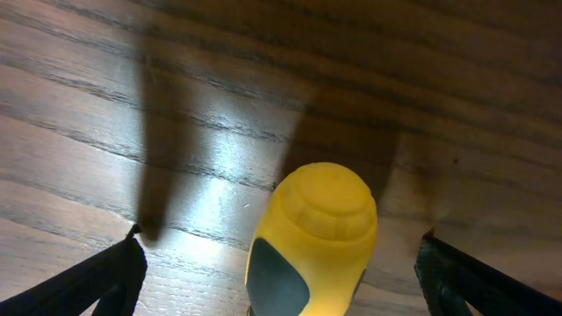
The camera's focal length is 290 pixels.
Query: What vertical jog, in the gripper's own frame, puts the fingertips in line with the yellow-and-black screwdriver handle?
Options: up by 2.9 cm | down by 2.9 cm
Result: up by 2.9 cm
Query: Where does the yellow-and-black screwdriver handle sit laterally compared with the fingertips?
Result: right by 0.8 cm
